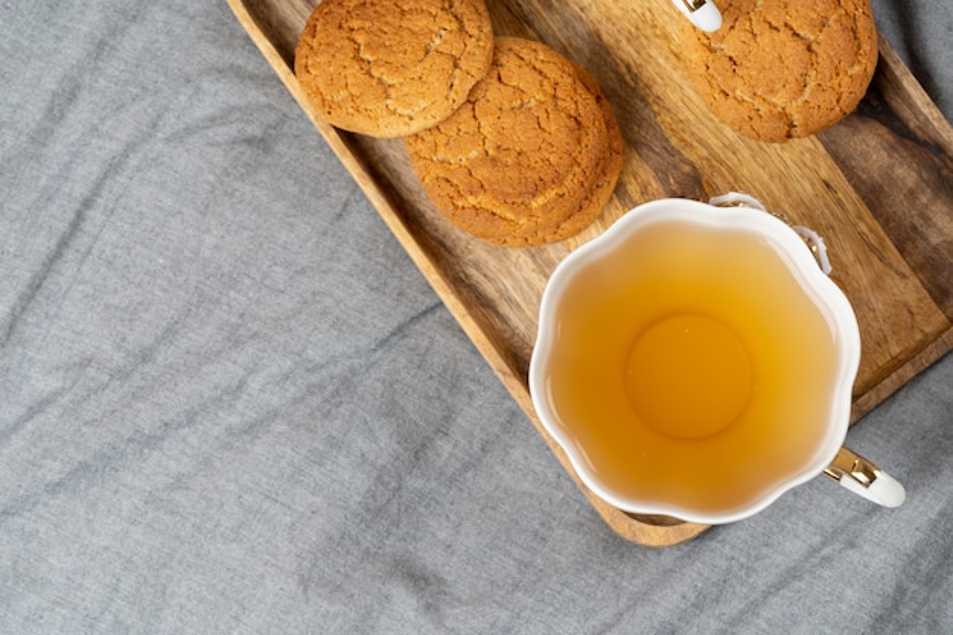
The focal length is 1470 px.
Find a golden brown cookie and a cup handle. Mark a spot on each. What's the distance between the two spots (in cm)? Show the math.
Golden brown cookie: pixel (516, 148), depth ≈ 46.5 cm
Cup handle: pixel (865, 478), depth ≈ 42.0 cm
Gap across the image ≈ 14.0 cm
Depth gap = 46.5 − 42.0 = 4.5 cm
Distance = √(gap across the image² + depth gap²) = √(14.0² + 4.5²) = 14.7 cm
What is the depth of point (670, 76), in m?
0.485
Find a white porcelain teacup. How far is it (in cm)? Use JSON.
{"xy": [701, 363], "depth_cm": 44.3}
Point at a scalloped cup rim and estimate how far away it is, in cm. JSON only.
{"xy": [796, 268], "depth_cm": 41.8}
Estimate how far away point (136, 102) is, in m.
0.547
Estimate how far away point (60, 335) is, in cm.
55.0
